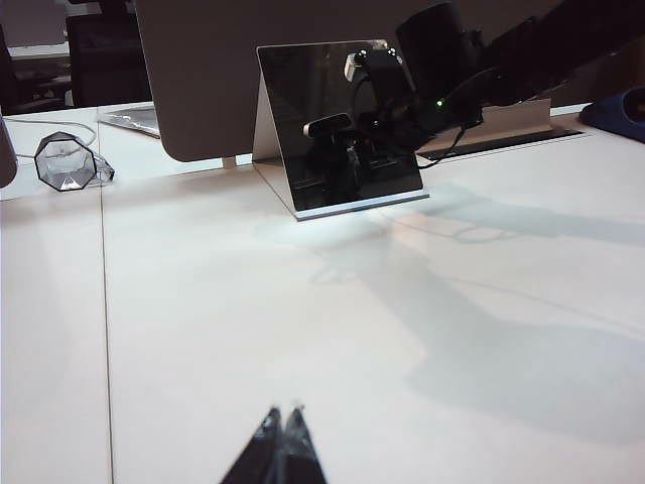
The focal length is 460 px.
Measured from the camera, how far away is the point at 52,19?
2641mm

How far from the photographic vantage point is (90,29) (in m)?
1.950

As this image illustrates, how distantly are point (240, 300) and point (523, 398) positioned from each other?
24.4cm

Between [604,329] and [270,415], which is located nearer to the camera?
[270,415]

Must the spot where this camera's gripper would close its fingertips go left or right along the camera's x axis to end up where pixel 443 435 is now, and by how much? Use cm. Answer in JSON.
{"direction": "right", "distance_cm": 7.9}

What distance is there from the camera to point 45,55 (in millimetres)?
2435

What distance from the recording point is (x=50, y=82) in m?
2.491

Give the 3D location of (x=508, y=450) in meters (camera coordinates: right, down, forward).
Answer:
(0.106, 0.123, 0.274)

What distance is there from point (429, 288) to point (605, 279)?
168mm

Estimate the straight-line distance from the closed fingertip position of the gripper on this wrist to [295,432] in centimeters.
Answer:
21.0

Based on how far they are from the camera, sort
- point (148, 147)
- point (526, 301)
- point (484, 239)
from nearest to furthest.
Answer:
point (526, 301) < point (484, 239) < point (148, 147)

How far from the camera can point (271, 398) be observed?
1.029 feet

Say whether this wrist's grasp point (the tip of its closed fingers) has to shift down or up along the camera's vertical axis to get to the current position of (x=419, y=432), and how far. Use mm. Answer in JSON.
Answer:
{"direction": "down", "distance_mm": 80}

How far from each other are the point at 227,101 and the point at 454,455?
60.1 cm

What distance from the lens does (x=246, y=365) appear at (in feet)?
1.125

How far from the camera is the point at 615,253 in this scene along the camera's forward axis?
0.480m

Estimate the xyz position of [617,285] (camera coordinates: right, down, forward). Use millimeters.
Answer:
(265, 39, 425)

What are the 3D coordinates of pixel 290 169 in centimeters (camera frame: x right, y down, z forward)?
(-5.3, -9.6, 59.8)

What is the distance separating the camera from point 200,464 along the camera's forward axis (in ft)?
0.887

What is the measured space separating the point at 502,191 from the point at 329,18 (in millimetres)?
376

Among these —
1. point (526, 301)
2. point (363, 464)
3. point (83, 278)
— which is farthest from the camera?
point (83, 278)

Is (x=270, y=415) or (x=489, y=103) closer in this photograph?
(x=270, y=415)

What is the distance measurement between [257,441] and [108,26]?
216.5cm

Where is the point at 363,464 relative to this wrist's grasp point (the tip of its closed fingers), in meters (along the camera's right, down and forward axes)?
(0.028, 0.091, 0.172)

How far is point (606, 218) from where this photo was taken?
0.558 meters

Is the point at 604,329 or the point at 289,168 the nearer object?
the point at 604,329

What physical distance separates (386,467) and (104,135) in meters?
0.939
